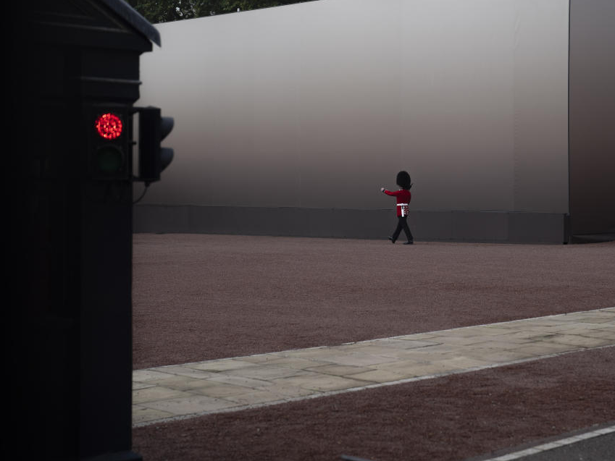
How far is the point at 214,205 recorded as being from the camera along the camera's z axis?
1303 inches

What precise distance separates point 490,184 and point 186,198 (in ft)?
36.0

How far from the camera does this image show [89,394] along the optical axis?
5.04 metres

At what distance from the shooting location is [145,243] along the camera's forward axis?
89.7 ft

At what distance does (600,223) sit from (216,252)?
10.2 m

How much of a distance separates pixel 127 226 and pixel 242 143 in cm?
2724

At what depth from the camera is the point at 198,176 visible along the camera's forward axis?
33540 mm

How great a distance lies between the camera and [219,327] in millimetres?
10729

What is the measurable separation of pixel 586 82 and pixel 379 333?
17864 mm

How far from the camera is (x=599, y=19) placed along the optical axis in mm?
26672

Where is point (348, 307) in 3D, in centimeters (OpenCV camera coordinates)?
(49, 92, 1262)

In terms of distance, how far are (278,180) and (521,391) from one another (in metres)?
24.4

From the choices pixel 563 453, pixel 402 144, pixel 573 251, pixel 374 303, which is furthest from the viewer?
pixel 402 144

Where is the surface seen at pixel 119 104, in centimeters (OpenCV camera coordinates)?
(-87, -58, 490)

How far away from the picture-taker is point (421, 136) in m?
28.5

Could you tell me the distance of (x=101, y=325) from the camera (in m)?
5.08

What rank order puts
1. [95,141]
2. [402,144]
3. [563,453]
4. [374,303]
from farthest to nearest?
[402,144]
[374,303]
[563,453]
[95,141]

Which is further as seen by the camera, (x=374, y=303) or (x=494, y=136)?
(x=494, y=136)

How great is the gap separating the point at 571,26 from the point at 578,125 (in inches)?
96.1

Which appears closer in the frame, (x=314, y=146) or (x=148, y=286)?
(x=148, y=286)

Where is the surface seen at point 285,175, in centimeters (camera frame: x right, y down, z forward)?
(-64, -163, 3134)

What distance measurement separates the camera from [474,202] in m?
27.6

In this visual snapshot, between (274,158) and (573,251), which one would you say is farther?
(274,158)
